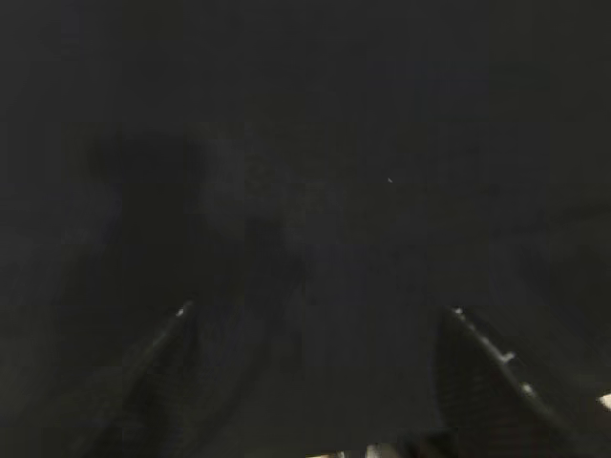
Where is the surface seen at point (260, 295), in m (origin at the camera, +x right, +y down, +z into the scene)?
(-0.028, 0.051, 0.293)

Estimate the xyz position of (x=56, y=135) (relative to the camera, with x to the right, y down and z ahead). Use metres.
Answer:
(-0.170, -0.053, 0.323)

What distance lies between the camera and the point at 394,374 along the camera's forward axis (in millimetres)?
280

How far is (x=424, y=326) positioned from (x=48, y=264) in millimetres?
238

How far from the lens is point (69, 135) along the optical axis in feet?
1.059

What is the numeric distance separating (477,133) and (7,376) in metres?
0.333

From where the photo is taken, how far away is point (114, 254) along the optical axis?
0.985 feet

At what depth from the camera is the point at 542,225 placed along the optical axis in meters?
0.303

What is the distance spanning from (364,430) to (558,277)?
0.152m

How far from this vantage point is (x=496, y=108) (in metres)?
0.323

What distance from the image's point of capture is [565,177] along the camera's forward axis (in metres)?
0.311

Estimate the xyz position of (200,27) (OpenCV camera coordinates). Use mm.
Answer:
(-77, -135, 343)

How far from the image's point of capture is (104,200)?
1.015ft

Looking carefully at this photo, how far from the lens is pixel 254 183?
31.2 cm

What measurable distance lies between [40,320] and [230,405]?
12.8 centimetres

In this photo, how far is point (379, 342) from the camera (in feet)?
0.935

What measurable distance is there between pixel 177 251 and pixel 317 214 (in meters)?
0.093
